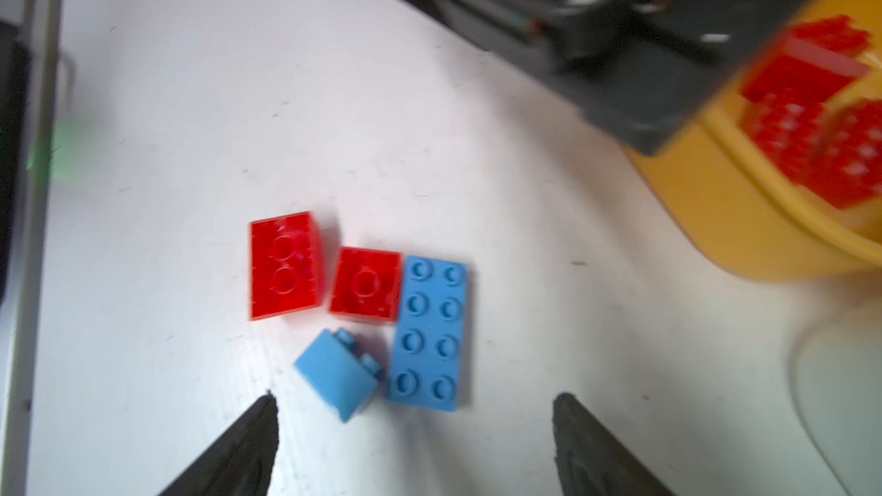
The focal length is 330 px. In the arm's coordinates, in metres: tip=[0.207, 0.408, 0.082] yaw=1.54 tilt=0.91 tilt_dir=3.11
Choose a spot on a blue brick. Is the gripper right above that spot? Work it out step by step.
Blue brick: at (423, 382)
Where the gripper would land: (412, 402)
Error right in the picture ≈ 0.005 m
Error up in the picture ≈ 0.007 m
Picture right, in the arm's axes = (cos(yaw), sin(yaw)) = (cos(1.54), sin(1.54)) = (0.031, 1.000)
Picture up, in the arm's axes = (-sin(yaw), cos(yaw)) = (-1.000, 0.031)
Move = error right × picture right + error up × picture up = 0.005 × (0.031, 1.000) + 0.007 × (-1.000, 0.031) = (-0.007, 0.005) m
Goal = tip + move = (0.207, 0.408) + (-0.007, 0.005) = (0.200, 0.413) m
Length of the move = √((-0.007)² + 0.005²) = 0.009 m
Lined up (within 0.02 m)? 0.009 < 0.02, so yes
